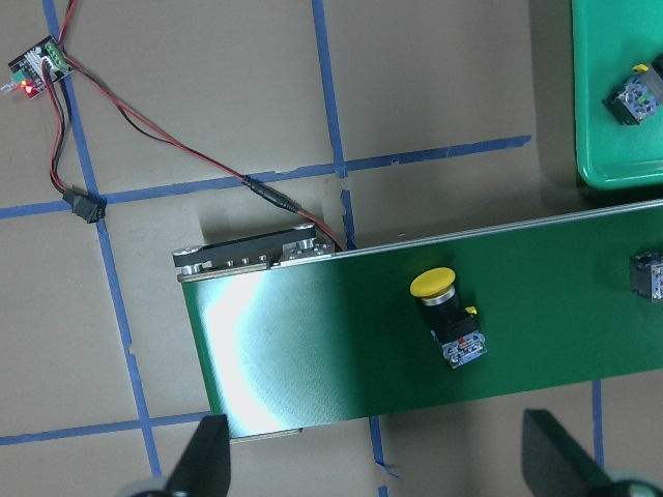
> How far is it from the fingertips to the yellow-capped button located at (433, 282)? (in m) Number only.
0.249
